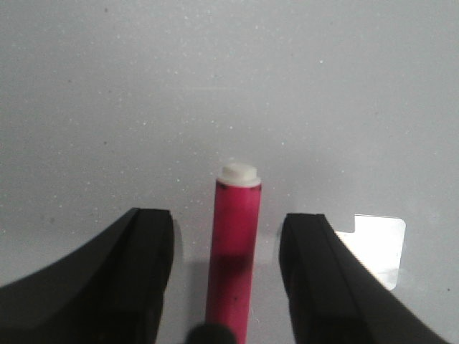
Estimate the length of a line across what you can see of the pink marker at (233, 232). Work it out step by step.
Actual size ≈ 5.7 cm
Edges: (225, 325), (240, 164)
Apparent size = √((240 - 225)² + (325 - 164)²) = 162 px
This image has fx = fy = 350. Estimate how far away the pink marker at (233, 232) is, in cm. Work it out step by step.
Depth = focal length · actual size / apparent size = 350 · 5.7 / 162 = 12.3 cm
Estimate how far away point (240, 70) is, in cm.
12.7
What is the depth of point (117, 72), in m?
0.13
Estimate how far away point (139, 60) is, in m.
0.13
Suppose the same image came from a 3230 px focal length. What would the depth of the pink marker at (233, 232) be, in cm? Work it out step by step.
Depth = focal length · actual size / apparent size = 3230 · 5.7 / 162 = 113.6 cm
